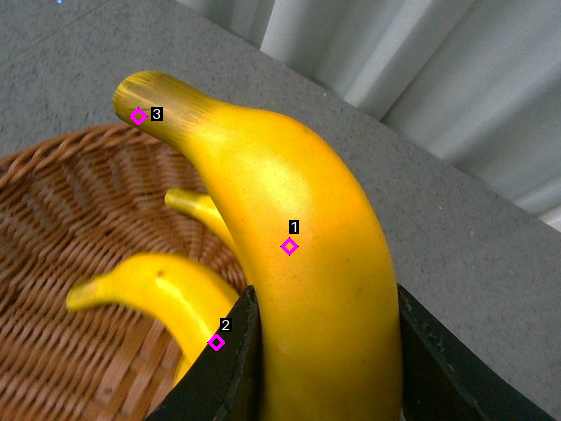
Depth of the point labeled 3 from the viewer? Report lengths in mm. Approximately 100 mm
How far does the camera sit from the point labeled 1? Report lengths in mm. Approximately 77 mm
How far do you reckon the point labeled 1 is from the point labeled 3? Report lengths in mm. Approximately 60 mm
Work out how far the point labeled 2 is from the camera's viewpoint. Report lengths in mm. Approximately 73 mm
